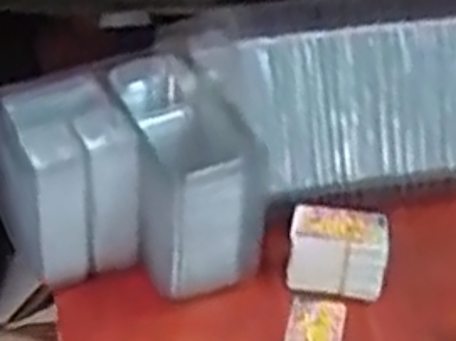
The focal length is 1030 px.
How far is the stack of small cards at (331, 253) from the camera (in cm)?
60.5
